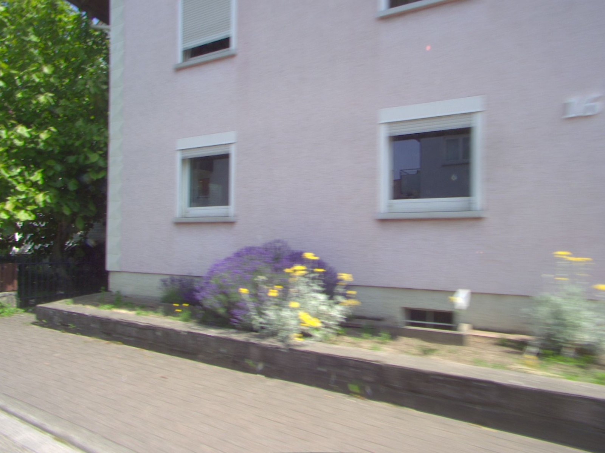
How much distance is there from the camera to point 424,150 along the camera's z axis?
26.5ft

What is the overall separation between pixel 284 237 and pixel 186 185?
233 centimetres

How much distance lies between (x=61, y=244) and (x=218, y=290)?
7638 mm

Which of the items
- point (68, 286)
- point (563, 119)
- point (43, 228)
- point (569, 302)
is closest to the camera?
point (569, 302)

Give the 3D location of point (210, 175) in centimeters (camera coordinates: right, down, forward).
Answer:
(-240, -128, 979)

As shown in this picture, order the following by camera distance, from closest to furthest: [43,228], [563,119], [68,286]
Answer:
[563,119] < [68,286] < [43,228]

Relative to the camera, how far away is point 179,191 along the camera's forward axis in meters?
6.72

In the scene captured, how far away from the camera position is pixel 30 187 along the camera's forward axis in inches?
274

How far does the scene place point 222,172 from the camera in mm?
10040

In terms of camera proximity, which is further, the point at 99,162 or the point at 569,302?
the point at 99,162

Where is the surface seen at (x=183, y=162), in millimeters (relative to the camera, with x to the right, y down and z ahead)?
(-2132, -1115, 6816)

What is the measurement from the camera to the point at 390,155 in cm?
512

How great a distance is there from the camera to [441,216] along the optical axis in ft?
15.0

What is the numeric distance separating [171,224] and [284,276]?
3.11 meters

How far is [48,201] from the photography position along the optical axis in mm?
7019

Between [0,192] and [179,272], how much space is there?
11.5ft

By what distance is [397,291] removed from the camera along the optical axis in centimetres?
488

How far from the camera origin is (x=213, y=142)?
6390 mm

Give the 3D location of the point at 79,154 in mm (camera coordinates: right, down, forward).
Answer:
(-5032, -1564, 8625)

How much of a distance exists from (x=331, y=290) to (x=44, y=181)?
20.0ft

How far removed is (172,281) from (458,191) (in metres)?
5.89

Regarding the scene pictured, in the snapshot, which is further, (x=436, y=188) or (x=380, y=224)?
(x=436, y=188)

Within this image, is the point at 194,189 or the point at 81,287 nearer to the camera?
the point at 194,189
